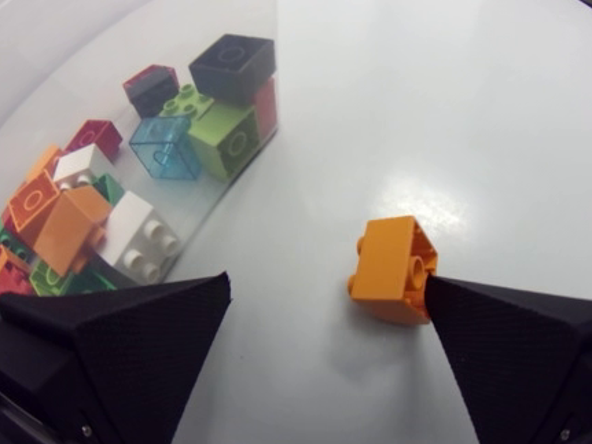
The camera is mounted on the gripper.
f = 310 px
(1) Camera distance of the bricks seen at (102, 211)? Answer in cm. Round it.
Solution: 9 cm
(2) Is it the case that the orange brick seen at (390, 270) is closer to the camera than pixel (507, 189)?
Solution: yes
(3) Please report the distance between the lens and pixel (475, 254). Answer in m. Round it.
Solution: 0.13 m
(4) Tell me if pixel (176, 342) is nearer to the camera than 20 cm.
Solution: yes
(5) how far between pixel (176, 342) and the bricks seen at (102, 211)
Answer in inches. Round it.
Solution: 2 in
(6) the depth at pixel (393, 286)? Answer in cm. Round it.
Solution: 9 cm
